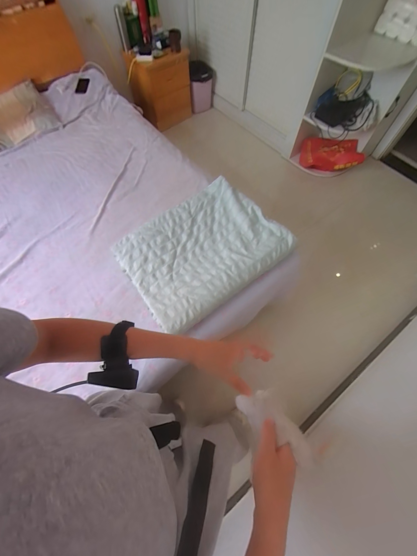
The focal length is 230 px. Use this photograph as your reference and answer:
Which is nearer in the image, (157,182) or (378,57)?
(157,182)

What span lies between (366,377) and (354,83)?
1714 millimetres

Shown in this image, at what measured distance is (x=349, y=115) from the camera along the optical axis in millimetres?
1505

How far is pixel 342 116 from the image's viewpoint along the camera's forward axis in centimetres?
152.2

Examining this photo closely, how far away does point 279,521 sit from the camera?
10.13 inches

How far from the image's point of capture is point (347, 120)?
1523 mm

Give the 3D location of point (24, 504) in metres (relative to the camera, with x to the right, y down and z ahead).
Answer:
(-0.108, 0.133, 0.136)

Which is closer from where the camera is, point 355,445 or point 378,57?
point 355,445

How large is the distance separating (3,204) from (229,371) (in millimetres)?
1439

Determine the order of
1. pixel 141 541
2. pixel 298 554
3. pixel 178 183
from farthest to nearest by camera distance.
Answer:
pixel 178 183 > pixel 298 554 > pixel 141 541

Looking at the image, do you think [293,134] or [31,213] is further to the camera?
[293,134]

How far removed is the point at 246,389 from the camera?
350 millimetres

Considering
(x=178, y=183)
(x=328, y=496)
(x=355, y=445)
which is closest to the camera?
(x=328, y=496)

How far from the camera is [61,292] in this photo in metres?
0.96

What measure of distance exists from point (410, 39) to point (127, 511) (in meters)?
2.17

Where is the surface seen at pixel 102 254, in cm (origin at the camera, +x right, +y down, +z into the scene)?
(-45.8, -10.2, 99.4)

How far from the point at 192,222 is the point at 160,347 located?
0.72 m

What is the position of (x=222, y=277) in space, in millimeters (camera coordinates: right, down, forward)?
(52, -1, 840)

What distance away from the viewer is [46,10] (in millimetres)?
1088

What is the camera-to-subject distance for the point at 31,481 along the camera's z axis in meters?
0.14

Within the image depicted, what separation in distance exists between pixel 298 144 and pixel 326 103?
290mm

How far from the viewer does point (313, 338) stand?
60.18 inches

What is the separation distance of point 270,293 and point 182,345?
0.71 metres
